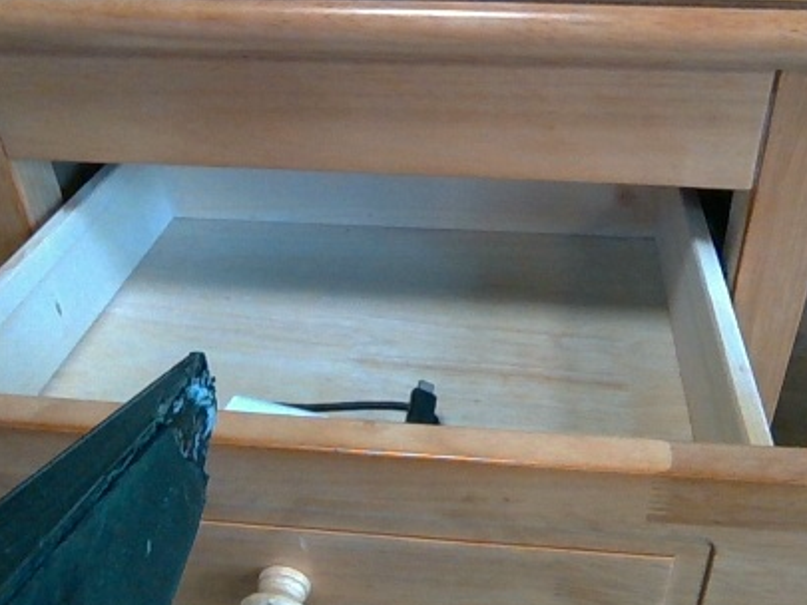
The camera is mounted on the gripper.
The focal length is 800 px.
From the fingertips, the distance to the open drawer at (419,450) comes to 6.1 inches.
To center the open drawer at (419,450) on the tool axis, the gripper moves 0.8 inches left and 4.7 inches down.
